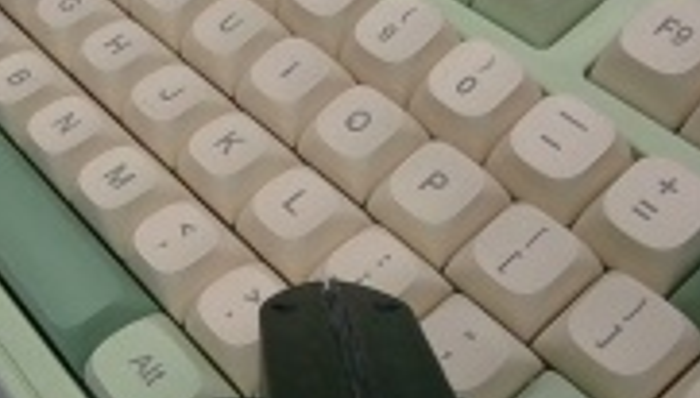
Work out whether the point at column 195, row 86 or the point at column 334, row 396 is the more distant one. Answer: the point at column 195, row 86
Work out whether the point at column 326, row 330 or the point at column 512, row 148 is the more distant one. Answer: the point at column 512, row 148
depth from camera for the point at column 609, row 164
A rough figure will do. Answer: 14 cm
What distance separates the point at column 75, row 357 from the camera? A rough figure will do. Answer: 13 cm
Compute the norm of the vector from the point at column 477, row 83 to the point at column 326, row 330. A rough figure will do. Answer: 8 cm
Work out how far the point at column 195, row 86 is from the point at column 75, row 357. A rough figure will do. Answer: 6 cm
